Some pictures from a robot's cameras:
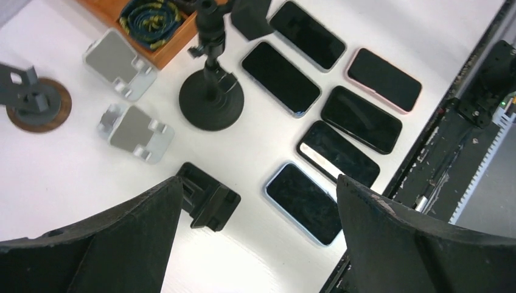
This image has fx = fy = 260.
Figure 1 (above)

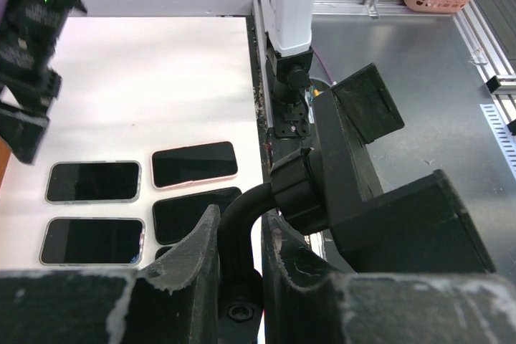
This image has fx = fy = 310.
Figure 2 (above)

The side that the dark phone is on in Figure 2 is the left.
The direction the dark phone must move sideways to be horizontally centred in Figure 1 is left.
